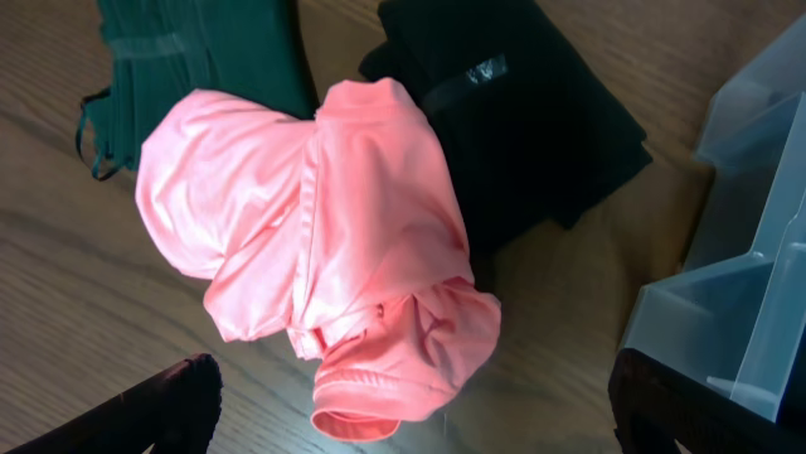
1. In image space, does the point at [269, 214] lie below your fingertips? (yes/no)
No
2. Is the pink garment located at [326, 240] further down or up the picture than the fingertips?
Up
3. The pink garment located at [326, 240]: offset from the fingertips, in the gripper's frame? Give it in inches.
1.7 inches left, then 1.3 inches down, then 5.1 inches forward
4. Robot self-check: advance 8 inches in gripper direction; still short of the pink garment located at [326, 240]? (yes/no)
No
